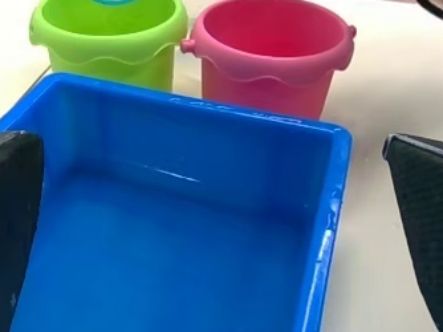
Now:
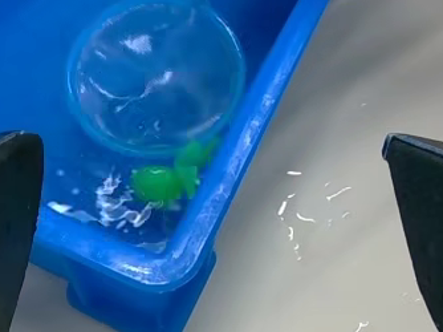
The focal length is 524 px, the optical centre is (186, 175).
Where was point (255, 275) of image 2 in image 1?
out of view
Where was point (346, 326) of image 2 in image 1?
out of view
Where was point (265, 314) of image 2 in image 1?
out of view
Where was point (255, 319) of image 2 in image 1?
out of view
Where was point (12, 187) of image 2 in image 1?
on the gripper
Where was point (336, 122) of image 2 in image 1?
out of view
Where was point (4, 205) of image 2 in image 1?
on the gripper
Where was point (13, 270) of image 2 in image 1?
on the gripper
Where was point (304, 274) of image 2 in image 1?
out of view
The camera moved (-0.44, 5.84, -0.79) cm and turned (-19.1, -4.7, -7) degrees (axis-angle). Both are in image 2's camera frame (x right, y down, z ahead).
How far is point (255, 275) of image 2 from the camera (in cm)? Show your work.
In image 1: out of view, so can't triangulate
Estimated depth ≈ 22.3 cm
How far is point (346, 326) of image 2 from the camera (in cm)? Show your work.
In image 1: out of view, so can't triangulate
Estimated depth ≈ 21.0 cm
